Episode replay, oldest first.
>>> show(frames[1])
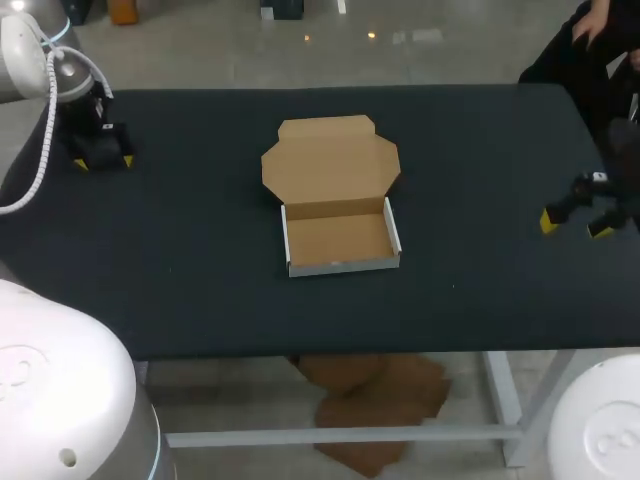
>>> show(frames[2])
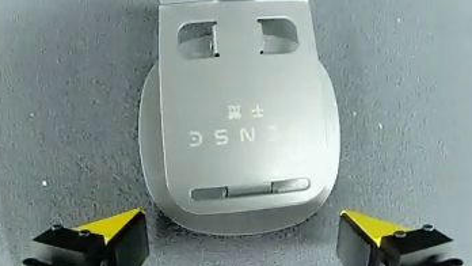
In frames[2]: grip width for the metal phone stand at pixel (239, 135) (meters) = 0.083
